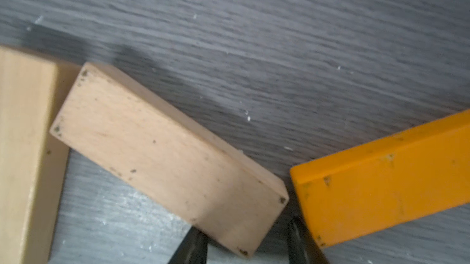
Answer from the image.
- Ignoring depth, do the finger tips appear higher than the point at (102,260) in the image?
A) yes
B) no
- A) yes
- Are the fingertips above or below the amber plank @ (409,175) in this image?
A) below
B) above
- A) below
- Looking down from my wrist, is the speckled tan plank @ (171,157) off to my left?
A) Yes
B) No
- A) Yes
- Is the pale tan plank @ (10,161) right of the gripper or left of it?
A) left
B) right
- A) left
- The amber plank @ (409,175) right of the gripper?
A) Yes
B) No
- A) Yes
